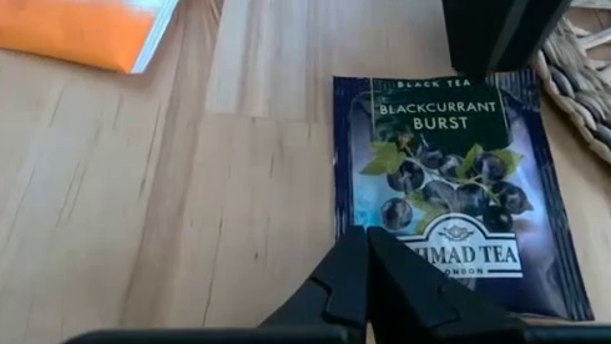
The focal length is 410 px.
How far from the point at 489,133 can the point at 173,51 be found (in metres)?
0.10

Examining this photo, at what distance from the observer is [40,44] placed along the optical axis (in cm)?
11.6

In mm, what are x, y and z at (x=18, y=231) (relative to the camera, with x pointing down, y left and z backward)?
(14, 66, -98)

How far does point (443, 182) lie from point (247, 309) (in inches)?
2.43

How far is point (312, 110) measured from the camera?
4.69 inches

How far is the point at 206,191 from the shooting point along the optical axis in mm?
107

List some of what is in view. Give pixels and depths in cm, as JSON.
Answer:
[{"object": "dark blackcurrant sachet", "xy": [448, 191], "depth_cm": 11.0}]

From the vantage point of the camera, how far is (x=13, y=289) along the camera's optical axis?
0.304 ft

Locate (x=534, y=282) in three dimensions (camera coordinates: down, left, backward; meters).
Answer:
(0.029, -0.060, -0.101)

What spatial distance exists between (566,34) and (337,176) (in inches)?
3.63

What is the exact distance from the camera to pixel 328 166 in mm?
113

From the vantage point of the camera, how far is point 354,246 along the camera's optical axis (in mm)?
90

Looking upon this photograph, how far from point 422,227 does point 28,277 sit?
0.09 meters

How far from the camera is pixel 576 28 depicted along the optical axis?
0.434 ft

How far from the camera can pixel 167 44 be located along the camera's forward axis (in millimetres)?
123

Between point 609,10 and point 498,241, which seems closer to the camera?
point 498,241

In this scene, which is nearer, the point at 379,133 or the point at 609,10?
the point at 379,133
